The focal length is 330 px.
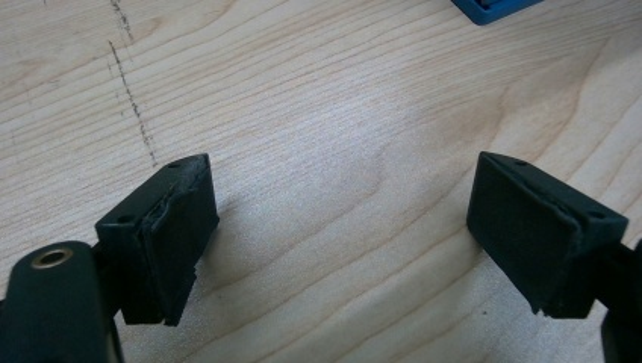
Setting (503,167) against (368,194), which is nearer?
(503,167)

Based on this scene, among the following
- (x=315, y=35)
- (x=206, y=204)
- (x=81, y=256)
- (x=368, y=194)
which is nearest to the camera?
(x=81, y=256)

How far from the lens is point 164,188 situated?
0.074 meters

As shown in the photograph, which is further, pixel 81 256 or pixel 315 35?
pixel 315 35

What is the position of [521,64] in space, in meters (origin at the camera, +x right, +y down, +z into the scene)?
(0.080, -0.047, 0.130)

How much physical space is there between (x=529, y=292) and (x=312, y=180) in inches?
2.60

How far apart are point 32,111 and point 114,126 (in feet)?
0.105

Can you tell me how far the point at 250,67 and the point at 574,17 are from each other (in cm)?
14.1

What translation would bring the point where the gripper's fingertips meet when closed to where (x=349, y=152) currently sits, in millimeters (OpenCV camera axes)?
(0, -12, 2)

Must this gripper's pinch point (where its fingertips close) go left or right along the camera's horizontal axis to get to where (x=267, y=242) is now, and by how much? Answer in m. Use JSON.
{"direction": "left", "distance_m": 0.026}

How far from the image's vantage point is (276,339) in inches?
3.53

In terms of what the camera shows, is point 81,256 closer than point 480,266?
Yes

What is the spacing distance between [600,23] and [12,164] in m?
0.234

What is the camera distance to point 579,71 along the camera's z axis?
5.06 inches

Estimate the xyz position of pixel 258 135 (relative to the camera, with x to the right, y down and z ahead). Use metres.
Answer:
(-0.022, -0.016, 0.116)

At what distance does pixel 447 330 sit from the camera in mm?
90

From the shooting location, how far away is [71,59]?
0.130 metres

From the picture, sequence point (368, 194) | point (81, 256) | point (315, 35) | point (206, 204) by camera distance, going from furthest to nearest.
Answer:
1. point (315, 35)
2. point (368, 194)
3. point (206, 204)
4. point (81, 256)

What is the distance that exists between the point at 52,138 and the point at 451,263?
0.463 feet

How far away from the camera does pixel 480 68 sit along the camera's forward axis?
0.423 feet

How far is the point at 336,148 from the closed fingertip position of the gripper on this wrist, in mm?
14

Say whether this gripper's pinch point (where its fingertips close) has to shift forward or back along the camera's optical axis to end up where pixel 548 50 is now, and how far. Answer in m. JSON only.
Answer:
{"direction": "forward", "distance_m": 0.022}

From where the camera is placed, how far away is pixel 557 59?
131 millimetres

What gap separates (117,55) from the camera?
0.131 meters

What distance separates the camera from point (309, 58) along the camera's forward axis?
0.429ft

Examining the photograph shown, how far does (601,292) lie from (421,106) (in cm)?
7.9

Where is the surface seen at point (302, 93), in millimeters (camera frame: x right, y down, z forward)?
(-7, -33, 124)
